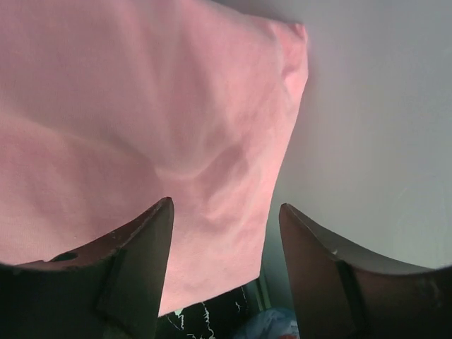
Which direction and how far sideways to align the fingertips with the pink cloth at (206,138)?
left by 0.011 m
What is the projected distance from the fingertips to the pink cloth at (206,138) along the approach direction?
approx. 0.035 m
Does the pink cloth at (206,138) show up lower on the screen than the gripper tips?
no
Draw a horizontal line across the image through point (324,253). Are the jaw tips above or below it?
above
